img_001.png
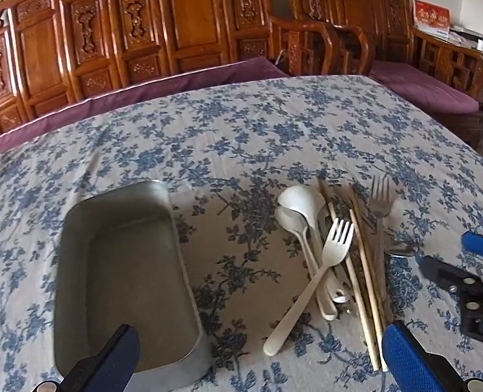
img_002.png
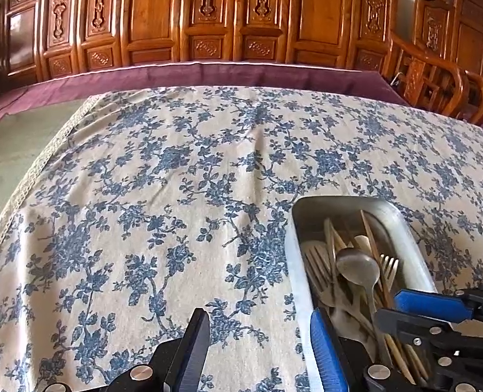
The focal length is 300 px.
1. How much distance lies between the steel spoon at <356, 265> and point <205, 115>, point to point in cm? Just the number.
38.3
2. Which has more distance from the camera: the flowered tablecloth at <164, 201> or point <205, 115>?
point <205, 115>
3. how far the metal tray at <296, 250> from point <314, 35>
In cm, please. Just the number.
118.1
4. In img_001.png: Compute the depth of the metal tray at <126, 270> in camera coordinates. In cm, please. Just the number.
29.3
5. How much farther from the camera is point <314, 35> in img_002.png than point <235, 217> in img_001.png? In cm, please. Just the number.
78.0
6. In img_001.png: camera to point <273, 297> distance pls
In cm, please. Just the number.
26.0
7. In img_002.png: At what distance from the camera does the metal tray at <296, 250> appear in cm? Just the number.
24.2
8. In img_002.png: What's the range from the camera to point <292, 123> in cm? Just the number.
52.1
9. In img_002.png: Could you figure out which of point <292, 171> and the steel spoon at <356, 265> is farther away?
point <292, 171>
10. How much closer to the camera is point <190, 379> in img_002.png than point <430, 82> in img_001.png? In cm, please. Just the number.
97.5
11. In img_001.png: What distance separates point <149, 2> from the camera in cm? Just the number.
105.8
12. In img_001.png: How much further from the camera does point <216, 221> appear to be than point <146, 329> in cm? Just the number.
9.9
